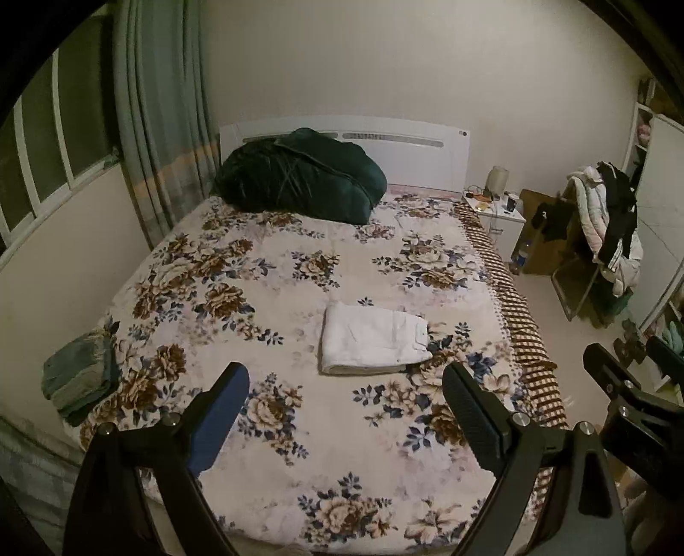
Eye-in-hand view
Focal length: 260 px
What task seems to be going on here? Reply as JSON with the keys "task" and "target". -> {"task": "folding or handling laundry on a bed", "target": "folded white cloth item"}
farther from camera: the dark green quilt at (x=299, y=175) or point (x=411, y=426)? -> The dark green quilt at (x=299, y=175).
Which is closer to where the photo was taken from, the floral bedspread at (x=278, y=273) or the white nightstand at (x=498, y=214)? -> The floral bedspread.
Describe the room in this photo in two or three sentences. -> This is a bedroom seen from above the foot of a large bed, with black gripper parts in the foreground. A window with a long curtain is on the left, and a small bedside cabinet and a chair piled with clothes are on the right. Some folded or bundled fabric items lie on the bed.
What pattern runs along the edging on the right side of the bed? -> A brown and cream check
